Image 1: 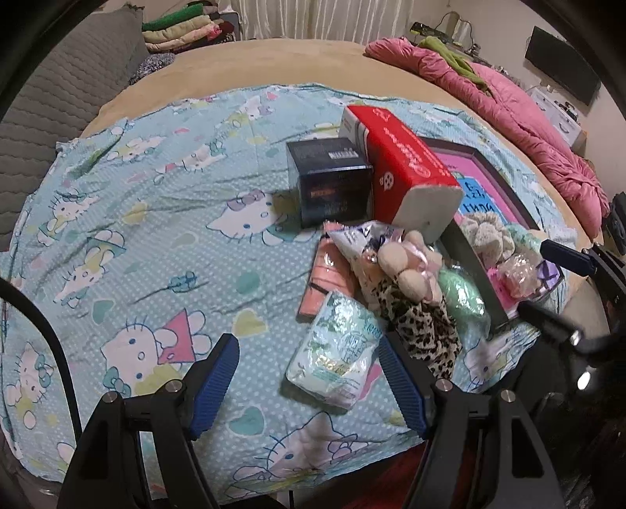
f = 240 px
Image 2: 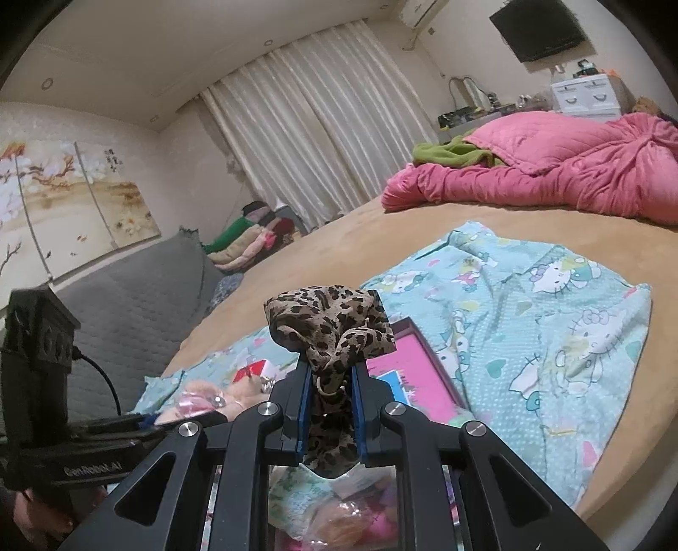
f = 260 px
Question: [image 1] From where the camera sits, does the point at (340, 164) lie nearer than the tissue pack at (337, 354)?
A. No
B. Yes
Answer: A. No

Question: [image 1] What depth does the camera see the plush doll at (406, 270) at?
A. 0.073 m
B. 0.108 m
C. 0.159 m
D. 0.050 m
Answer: C. 0.159 m

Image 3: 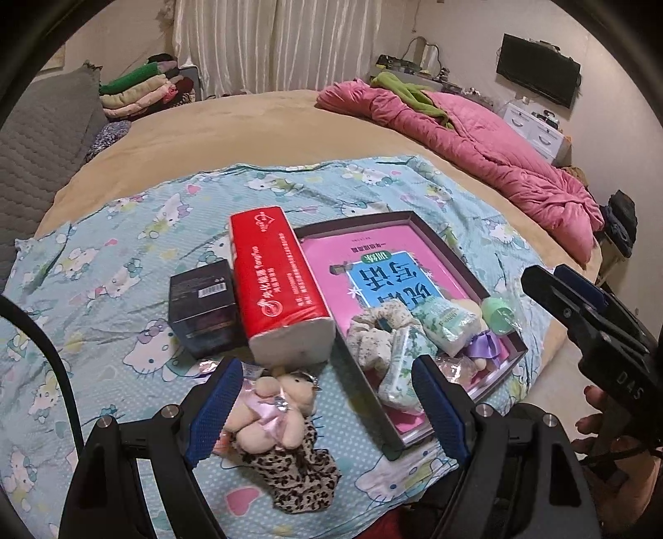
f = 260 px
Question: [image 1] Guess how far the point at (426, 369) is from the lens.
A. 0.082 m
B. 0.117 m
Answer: A. 0.082 m

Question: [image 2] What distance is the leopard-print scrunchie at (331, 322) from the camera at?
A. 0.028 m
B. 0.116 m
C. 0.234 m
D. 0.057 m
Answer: B. 0.116 m

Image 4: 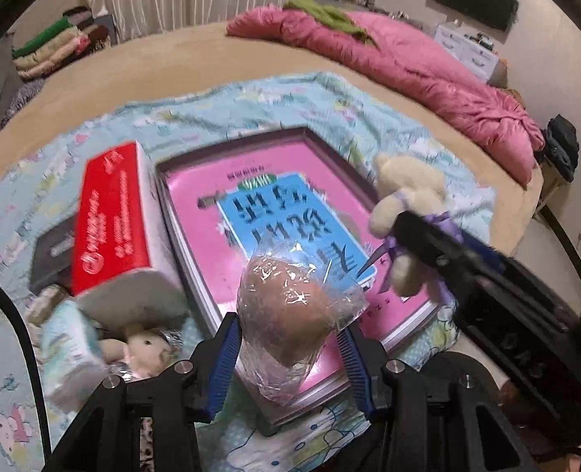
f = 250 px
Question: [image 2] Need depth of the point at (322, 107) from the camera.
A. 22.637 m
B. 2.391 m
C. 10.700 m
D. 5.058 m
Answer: B. 2.391 m

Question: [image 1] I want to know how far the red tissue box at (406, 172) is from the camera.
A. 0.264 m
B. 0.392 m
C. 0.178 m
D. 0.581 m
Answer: C. 0.178 m

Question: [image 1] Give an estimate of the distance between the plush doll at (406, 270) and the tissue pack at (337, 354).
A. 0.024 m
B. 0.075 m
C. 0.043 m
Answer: B. 0.075 m

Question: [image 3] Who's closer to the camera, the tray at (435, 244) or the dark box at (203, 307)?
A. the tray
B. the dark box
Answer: B. the dark box

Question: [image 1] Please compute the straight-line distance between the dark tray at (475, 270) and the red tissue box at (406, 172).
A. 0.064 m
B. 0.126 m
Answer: B. 0.126 m

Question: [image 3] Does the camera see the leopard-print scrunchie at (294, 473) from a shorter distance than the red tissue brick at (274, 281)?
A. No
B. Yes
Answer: B. Yes

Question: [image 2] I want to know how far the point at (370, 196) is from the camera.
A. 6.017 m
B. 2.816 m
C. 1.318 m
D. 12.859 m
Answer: B. 2.816 m

